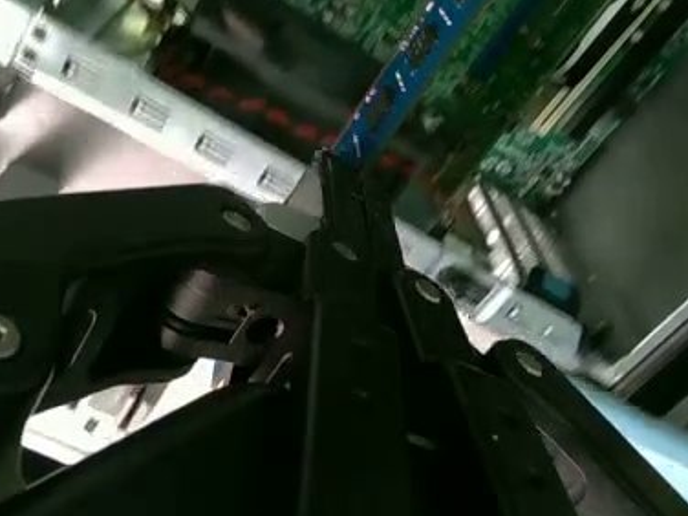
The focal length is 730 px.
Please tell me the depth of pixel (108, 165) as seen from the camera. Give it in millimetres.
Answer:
398 mm
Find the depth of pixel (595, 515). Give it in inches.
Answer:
4.3 in
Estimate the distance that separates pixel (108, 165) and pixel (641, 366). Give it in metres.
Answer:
0.286 m
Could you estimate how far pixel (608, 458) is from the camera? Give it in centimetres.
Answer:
10.9 cm
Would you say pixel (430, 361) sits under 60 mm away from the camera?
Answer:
No
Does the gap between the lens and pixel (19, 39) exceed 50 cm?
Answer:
No
